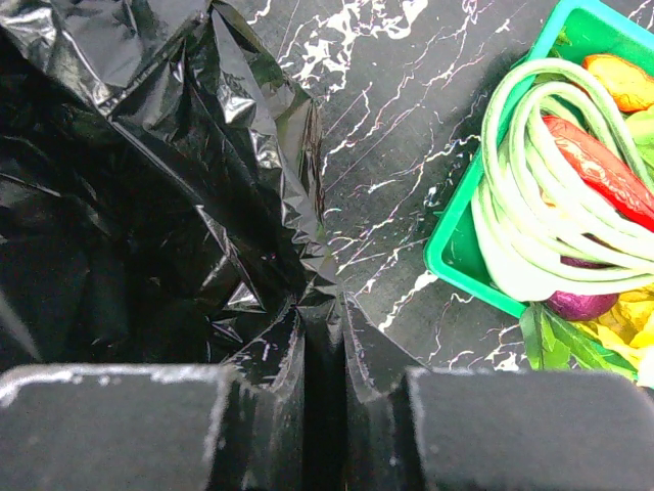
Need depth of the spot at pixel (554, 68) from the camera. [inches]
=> 11.9 inches
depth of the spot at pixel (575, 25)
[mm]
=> 323 millimeters
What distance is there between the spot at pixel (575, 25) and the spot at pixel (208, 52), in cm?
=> 35.7 centimeters
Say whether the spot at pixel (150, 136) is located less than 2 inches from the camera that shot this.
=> no
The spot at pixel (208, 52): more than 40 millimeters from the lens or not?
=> yes
